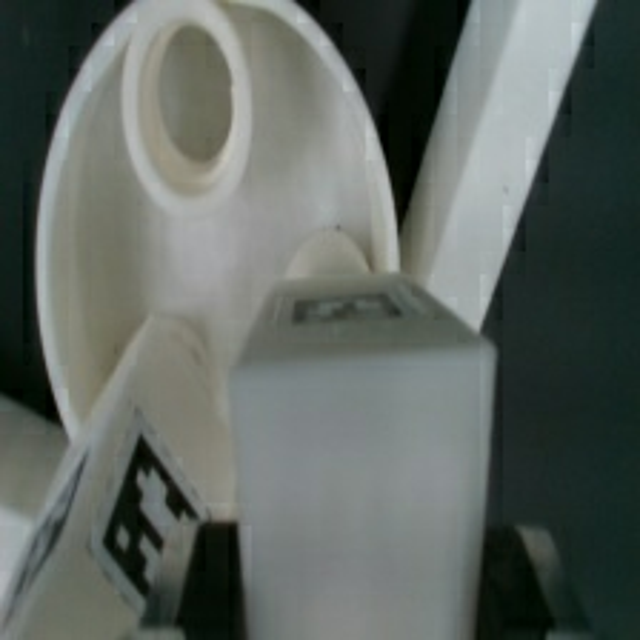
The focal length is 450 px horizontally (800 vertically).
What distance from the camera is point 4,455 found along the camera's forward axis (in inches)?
5.43

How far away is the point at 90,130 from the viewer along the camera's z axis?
0.123 metres

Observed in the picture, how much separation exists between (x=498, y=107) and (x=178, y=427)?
102 mm

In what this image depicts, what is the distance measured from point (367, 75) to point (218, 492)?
0.291ft

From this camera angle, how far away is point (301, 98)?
5.48 inches

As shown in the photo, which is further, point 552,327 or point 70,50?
point 552,327

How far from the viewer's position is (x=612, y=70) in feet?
0.536

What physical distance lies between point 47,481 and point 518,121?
15.4cm

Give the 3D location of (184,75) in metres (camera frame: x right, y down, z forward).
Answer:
(-0.043, -0.041, 0.138)

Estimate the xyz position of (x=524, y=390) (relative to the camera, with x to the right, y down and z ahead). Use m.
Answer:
(0.083, 0.017, 0.187)

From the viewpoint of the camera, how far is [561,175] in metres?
0.170

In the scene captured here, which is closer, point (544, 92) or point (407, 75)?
point (544, 92)

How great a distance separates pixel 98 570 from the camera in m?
0.092

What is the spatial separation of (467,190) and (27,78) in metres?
0.134

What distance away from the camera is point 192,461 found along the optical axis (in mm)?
123

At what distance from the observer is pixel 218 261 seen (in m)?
0.148

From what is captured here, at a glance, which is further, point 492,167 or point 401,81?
point 401,81

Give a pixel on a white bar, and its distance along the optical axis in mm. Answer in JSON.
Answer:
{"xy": [510, 158], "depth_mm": 132}
